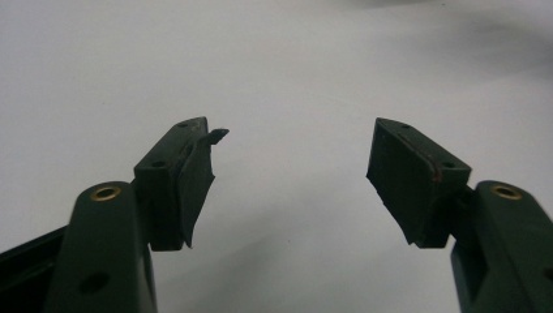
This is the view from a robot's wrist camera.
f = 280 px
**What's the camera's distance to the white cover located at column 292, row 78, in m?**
The white cover located at column 292, row 78 sits about 0.215 m away.

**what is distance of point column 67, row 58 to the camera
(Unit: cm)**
Point column 67, row 58 sits about 19.5 cm away.

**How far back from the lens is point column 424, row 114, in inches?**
About 8.3 in from the camera.

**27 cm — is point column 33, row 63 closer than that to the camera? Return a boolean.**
true

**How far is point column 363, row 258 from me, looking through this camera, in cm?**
The depth is 13.4 cm.

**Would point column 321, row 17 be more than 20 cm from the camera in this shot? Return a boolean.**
true

